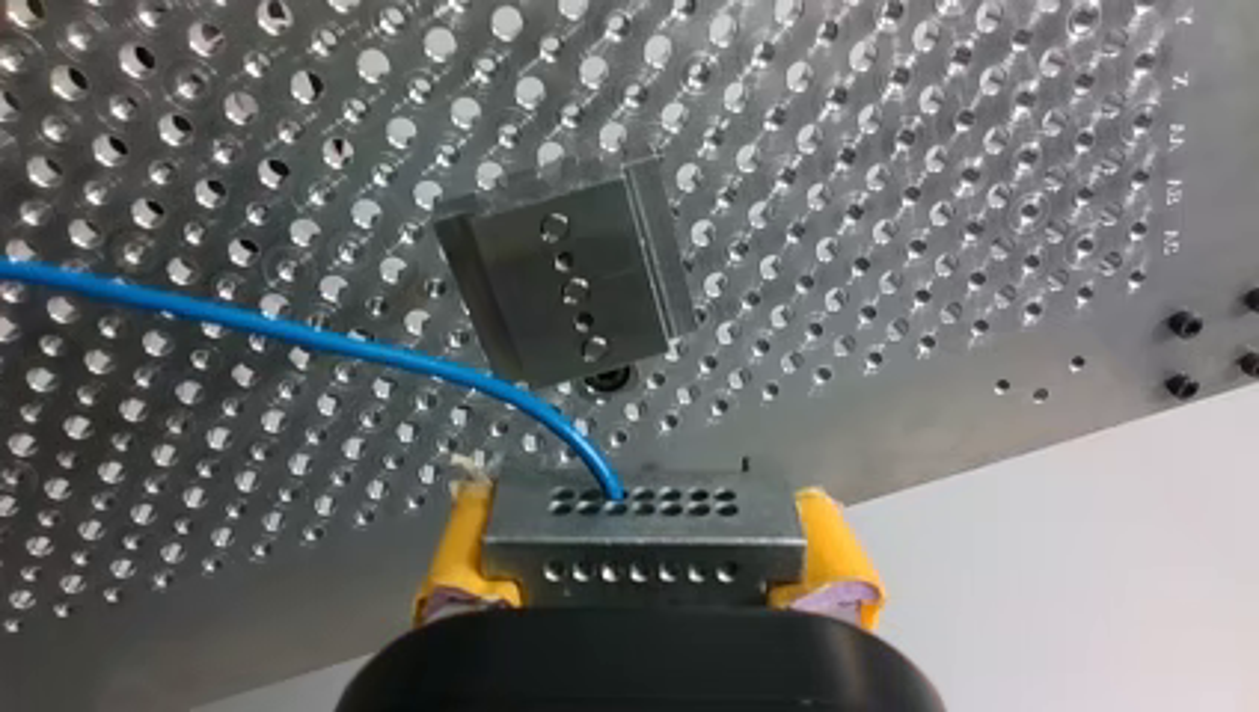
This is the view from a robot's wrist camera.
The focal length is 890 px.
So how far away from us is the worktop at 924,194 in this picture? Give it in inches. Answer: 11.8 in
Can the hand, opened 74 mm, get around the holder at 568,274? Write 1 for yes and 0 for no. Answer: 1
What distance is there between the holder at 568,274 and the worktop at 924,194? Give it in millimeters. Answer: 172 mm
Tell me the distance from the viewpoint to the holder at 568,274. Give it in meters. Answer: 0.175 m
